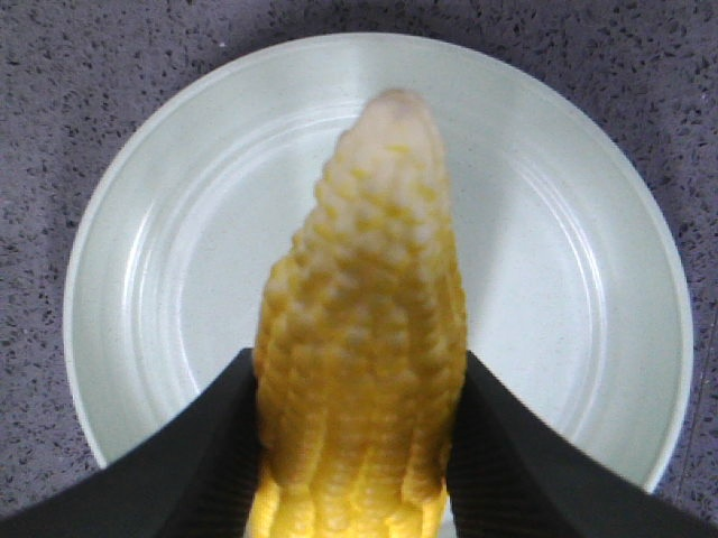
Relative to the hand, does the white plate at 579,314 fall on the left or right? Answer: Should be right.
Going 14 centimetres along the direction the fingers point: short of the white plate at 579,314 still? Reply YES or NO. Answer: NO
